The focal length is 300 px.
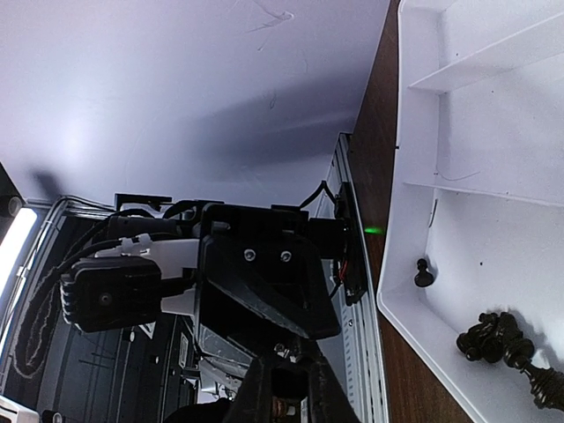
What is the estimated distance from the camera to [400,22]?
208 mm

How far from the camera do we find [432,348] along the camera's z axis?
16.1 cm

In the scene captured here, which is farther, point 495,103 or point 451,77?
point 451,77

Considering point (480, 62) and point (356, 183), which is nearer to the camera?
point (480, 62)

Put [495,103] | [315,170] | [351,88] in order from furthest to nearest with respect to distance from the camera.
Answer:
[315,170] → [351,88] → [495,103]

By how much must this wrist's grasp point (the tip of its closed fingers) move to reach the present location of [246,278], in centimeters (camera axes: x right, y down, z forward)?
(-2.0, -2.3, 4.1)

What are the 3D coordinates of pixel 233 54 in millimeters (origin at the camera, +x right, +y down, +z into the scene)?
(-86, -250, 433)

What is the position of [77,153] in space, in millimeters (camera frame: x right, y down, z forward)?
(-493, -131, 580)

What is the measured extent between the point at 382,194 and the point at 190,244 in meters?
0.256

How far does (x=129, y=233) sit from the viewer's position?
0.664 feet

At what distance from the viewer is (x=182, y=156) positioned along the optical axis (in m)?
0.601

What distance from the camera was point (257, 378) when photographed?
0.248ft

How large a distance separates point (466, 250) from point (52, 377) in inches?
137.62

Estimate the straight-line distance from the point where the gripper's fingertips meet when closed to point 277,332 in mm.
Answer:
69

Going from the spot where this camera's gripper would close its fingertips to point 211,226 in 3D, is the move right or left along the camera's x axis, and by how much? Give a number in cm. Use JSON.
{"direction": "left", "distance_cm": 4.7}

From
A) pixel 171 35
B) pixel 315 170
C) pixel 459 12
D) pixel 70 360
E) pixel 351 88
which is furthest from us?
pixel 70 360

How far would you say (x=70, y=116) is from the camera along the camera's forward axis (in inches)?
19.76

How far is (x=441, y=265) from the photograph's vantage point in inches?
8.36

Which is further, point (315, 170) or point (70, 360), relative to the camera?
point (70, 360)

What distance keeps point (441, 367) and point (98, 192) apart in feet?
2.665

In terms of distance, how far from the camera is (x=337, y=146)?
1.844 feet

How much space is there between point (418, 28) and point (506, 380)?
0.265 meters

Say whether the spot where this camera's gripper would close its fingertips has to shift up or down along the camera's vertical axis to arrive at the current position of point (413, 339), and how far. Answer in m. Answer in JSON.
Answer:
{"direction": "down", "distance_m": 0.033}

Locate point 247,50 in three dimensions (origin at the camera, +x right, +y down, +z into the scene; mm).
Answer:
(-63, -253, 429)

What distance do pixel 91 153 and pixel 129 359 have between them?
3.818m

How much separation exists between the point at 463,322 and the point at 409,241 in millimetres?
83

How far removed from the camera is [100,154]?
587mm
